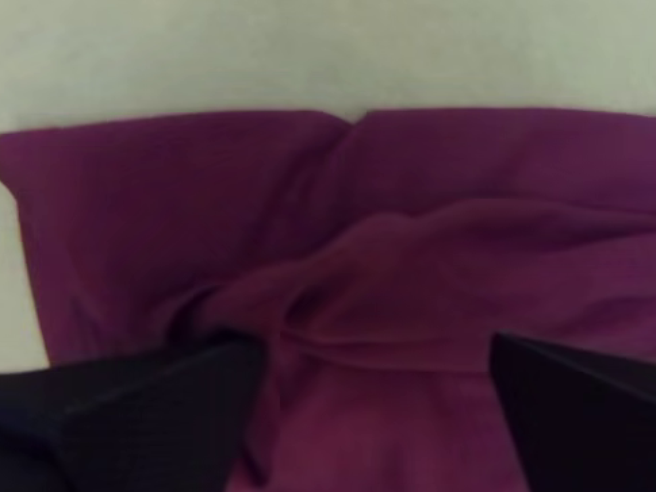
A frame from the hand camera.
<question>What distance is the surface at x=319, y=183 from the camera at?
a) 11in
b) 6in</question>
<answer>b)</answer>
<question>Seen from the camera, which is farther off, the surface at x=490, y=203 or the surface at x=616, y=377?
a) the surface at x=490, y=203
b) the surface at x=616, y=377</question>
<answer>a)</answer>
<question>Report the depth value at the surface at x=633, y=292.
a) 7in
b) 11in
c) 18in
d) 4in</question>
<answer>a)</answer>
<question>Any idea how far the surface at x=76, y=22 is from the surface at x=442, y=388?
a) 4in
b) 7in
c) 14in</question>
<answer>b)</answer>
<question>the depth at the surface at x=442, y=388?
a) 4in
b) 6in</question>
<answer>b)</answer>
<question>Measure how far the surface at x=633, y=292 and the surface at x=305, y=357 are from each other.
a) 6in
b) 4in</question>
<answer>a)</answer>
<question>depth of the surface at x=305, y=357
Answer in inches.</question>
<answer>6in</answer>
